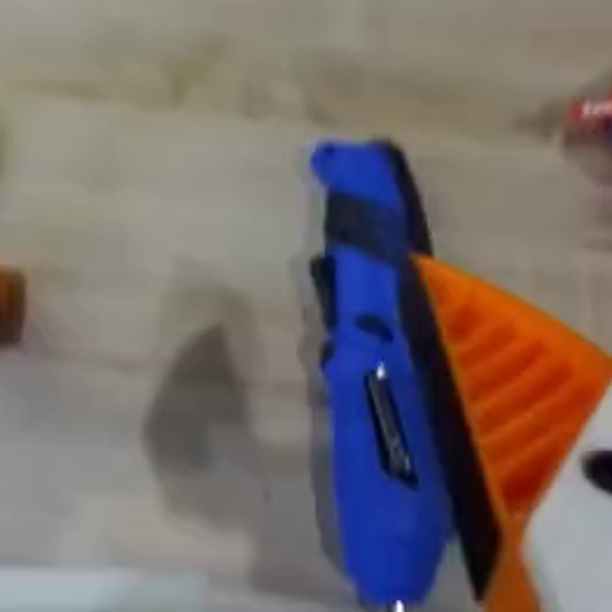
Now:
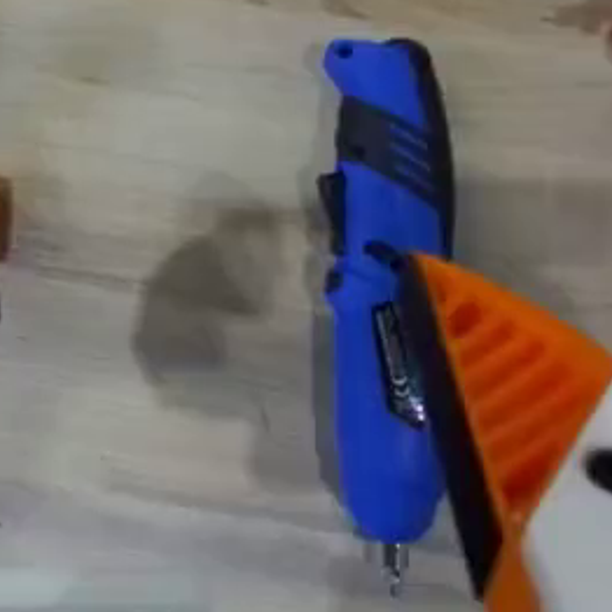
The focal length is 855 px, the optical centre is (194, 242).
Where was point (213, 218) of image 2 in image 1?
[216, 306]
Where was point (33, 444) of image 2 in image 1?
[42, 530]
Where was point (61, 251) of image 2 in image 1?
[72, 338]
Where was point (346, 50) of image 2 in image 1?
[330, 149]
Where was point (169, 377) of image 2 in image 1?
[173, 454]
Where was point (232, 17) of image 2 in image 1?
[228, 129]
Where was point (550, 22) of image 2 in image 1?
[511, 131]
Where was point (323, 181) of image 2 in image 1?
[315, 265]
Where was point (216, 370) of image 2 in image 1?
[219, 451]
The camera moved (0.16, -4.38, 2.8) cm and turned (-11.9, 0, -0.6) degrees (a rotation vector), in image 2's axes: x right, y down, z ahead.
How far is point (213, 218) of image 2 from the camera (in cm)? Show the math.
Match in image 1: (216, 306)
Lens distortion: small
With the camera's turn undone = (216, 306) rotated by (11.9, 0, 0.6) degrees = (216, 128)
Disparity in y = 128 - 218 = -90 px
Pixels from centre = 128 - 242 = -114 px
Depth = (focal length * move down - pixels from centre * move ahead) / disparity = (855 * (-4.38) - (-114) * 2.8) / (-90) = (-3744.9 - (-319.2)) / (-90) = -3425.7 / (-90) = 38.1 cm
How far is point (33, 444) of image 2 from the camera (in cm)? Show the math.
Match in image 1: (42, 530)
Lens distortion: small
With the camera's turn undone = (42, 530) rotated by (11.9, 0, 0.6) degrees = (47, 341)
Disparity in y = 341 - 444 = -103 px
Pixels from centre = 341 - 242 = 99 px
Depth = (focal length * move down - pixels from centre * move ahead) / disparity = (855 * (-4.38) - 99 * 2.8) / (-103) = (-3744.9 - 277.2) / (-103) = -4022.1 / (-103) = 39.0 cm
